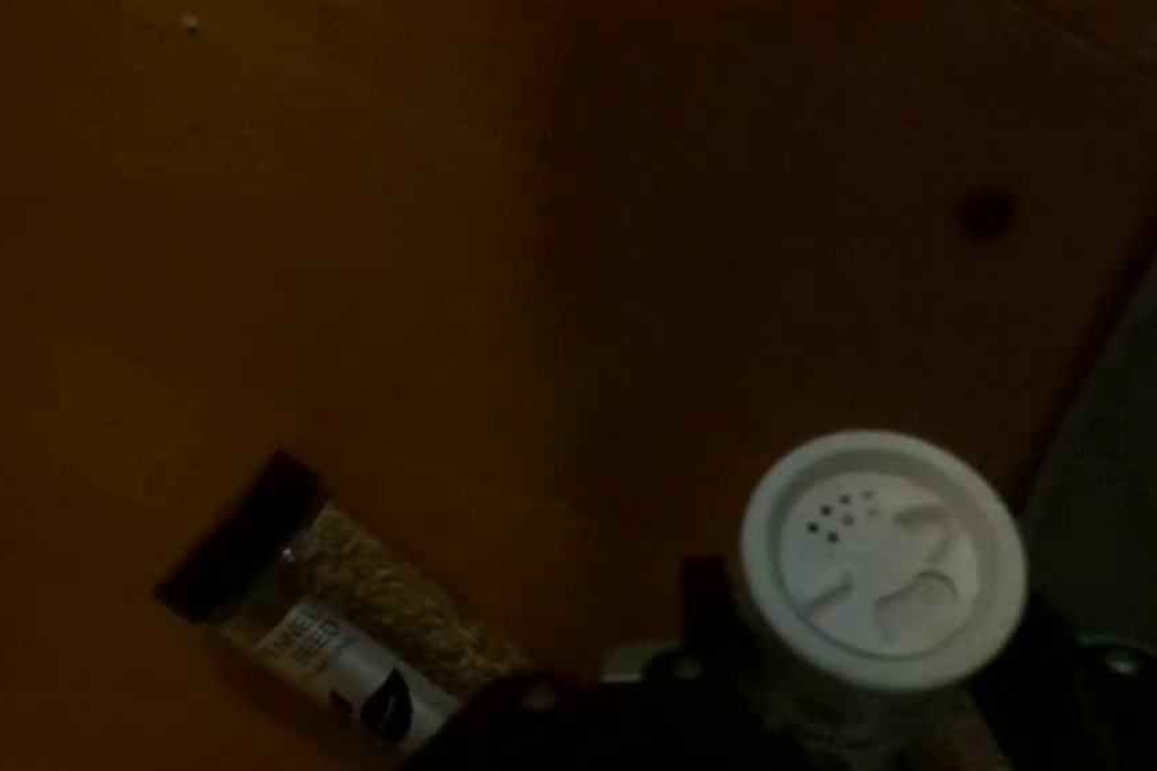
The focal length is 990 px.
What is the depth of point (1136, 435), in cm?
27.3
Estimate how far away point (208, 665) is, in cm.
27.4
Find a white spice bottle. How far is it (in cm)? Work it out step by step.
Pixel: (882, 569)
Endpoints: (758, 484), (960, 681)
Apparent span = √((960 - 758)² + (681 - 484)²) = 282 px
True span ≈ 3.9 cm
Depth = focal length · true span / apparent span = 990 · 3.9 / 282 = 13.7 cm
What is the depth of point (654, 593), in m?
0.281
